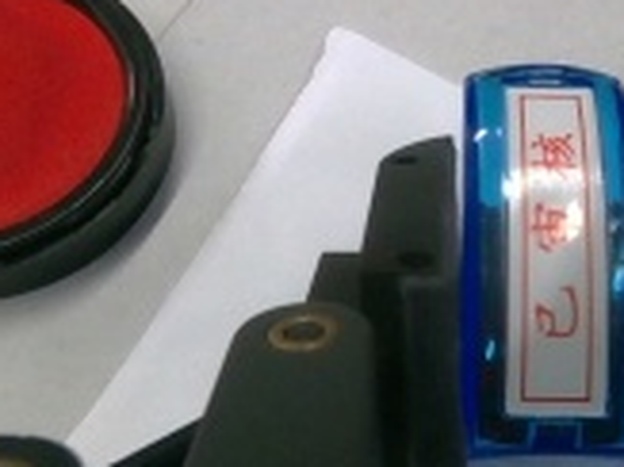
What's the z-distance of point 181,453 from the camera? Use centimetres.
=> 8.1
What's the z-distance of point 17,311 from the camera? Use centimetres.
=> 16.2
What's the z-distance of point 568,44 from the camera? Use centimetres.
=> 18.3
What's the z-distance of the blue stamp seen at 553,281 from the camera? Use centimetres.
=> 9.6
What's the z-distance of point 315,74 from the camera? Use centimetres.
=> 18.2
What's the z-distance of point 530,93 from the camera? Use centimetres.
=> 10.8
